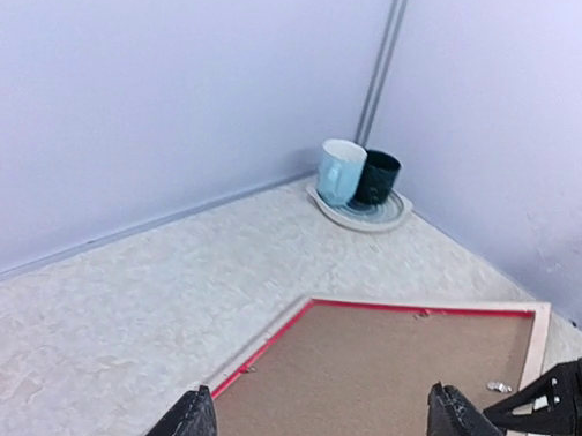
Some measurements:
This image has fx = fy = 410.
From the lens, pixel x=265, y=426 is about 371 millimeters away.
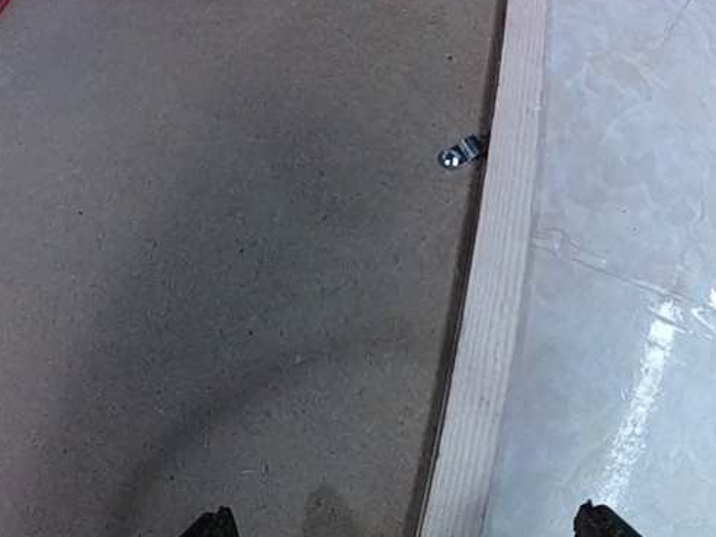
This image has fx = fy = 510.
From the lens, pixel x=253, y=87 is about 197 millimeters away.
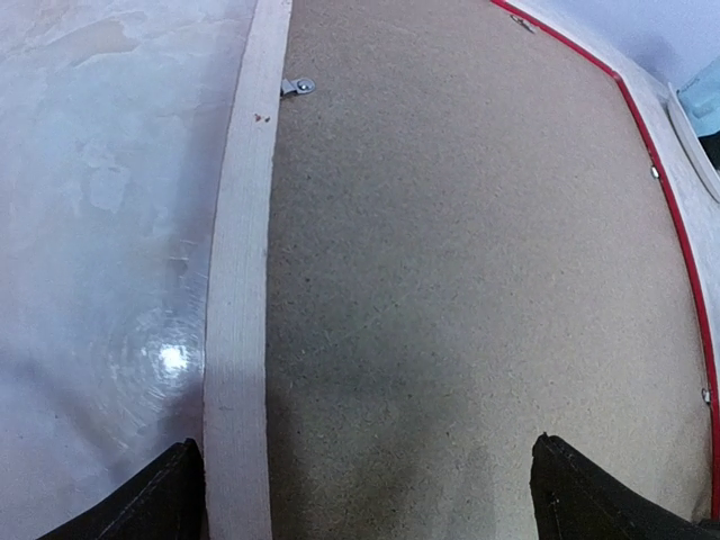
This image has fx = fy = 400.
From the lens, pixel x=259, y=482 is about 94 millimeters away.
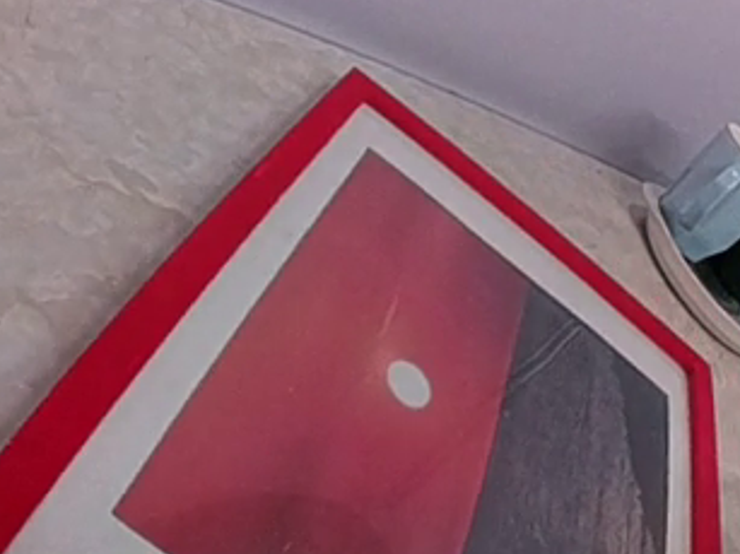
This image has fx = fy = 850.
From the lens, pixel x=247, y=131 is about 470 millimeters away.
